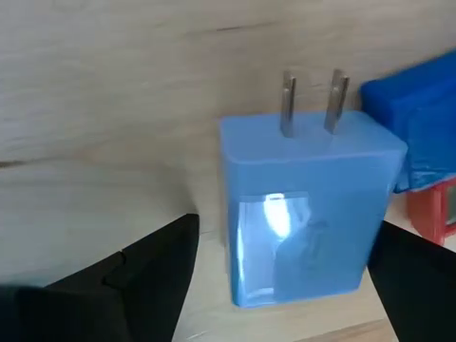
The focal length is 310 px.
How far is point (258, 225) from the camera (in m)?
0.080
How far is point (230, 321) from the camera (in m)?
0.146
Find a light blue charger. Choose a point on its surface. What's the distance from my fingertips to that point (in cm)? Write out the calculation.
Where the fingertips would meet: at (278, 227), depth: about 11.0 cm
Light blue charger: at (313, 162), depth: about 7.2 cm
Ahead = object depth - fingertip depth = 7.2 - 11.0 = -3.8 cm
Right of the fingertips: about 0.5 cm
Down from the fingertips: about -2.2 cm
Straight-line distance = sqrt(ahead^2 + right^2 + down^2) = sqrt((-3.8)^2 + 0.5^2 + (-2.2)^2) = 4.4 cm
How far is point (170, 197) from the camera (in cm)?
10.0
